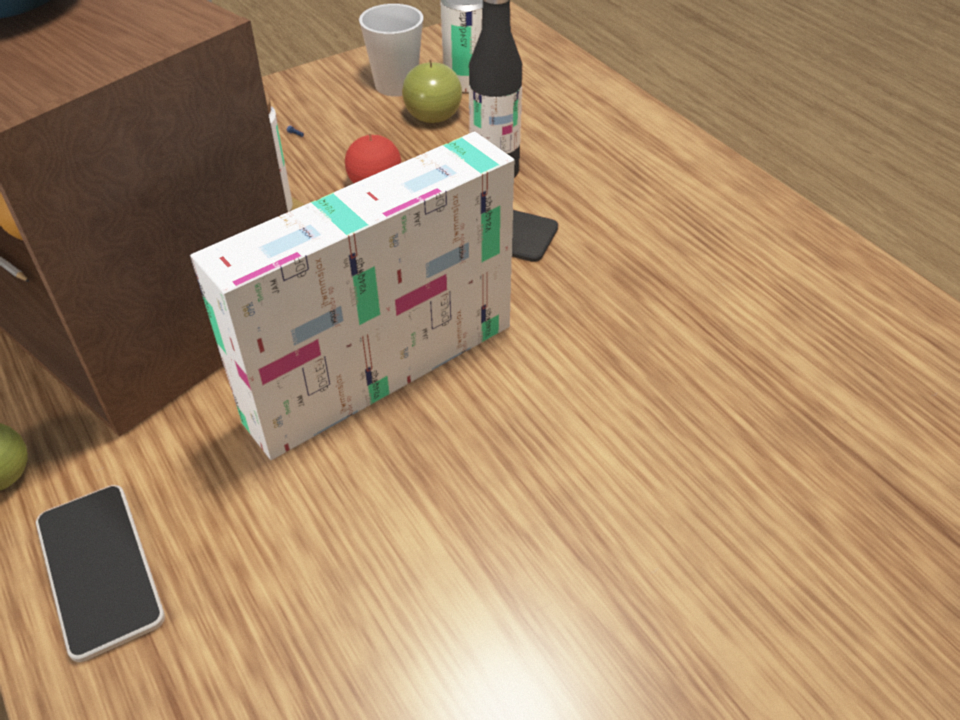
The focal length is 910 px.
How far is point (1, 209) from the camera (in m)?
0.94
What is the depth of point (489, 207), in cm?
78.7
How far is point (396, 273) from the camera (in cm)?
76.1
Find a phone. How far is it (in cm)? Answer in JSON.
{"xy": [98, 573], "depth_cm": 71.4}
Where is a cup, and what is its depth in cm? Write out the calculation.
Pixel: (392, 47)
Edge pixels: (368, 55), (420, 43)
Apparent size = √((420 - 368)² + (55 - 43)²) = 53 px
Physical size ≈ 7.0 cm
Distance from the camera = focal length × physical size / apparent size = 910 × 7.0 / 53 = 120.2 cm
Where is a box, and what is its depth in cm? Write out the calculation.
Pixel: (362, 290)
Edge pixels: (223, 360), (511, 235)
Apparent size = √((511 - 223)² + (360 - 235)²) = 314 px
Physical size ≈ 27.8 cm
Distance from the camera = focal length × physical size / apparent size = 910 × 27.8 / 314 = 80.6 cm
